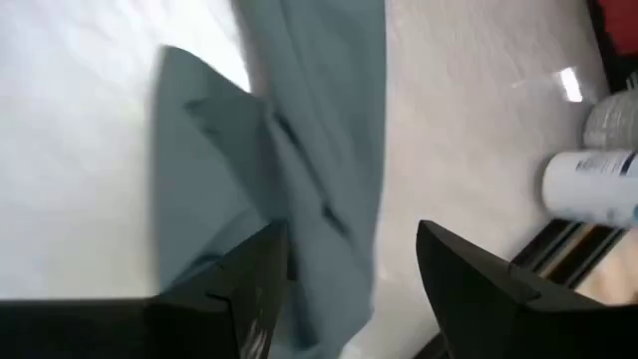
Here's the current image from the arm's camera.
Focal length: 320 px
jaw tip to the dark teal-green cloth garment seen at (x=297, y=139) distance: 12.5 centimeters
